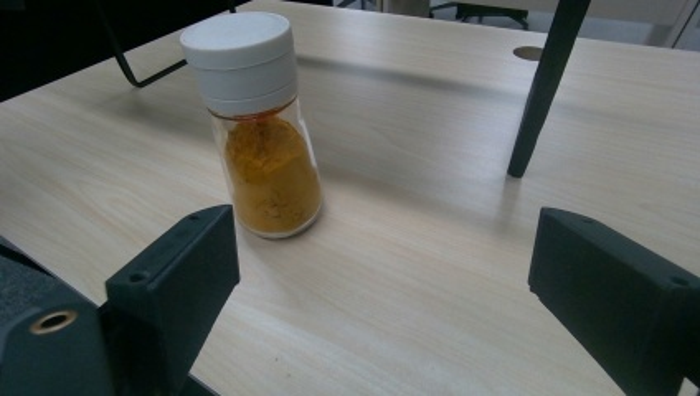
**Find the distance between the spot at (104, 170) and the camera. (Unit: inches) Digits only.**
10.0

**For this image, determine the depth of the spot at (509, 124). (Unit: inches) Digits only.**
10.7

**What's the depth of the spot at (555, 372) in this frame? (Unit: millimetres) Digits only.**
143

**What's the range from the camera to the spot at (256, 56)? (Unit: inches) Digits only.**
5.4

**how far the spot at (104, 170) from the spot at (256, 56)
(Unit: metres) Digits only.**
0.186

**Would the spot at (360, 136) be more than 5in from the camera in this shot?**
Yes.

